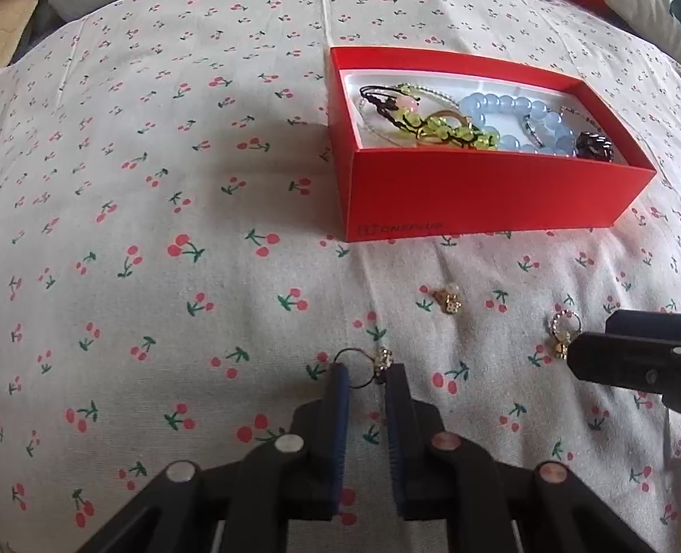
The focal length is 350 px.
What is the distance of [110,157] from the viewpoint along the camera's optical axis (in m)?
0.189

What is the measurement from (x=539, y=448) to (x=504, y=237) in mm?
107

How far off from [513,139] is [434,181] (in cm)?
5.6

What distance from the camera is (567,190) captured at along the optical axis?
14.5 centimetres

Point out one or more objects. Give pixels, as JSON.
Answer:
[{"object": "hoop earring", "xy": [364, 365]}]

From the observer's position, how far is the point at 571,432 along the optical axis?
0.386 feet

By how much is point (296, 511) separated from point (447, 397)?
0.270ft

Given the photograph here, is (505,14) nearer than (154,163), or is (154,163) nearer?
(154,163)

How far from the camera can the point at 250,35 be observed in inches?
10.57

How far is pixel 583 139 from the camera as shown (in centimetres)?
15.5

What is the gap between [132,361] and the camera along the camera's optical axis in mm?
125

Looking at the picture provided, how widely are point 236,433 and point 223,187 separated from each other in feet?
0.386

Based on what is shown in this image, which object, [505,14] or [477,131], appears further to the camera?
[505,14]

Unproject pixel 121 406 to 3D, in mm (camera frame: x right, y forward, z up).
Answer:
(-90, 116, -51)

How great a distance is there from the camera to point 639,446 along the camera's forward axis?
0.353 feet

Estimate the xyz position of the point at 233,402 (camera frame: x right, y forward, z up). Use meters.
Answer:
(-0.040, 0.122, -0.047)

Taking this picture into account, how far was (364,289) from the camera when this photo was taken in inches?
5.87

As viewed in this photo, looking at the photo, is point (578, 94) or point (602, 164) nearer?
point (602, 164)
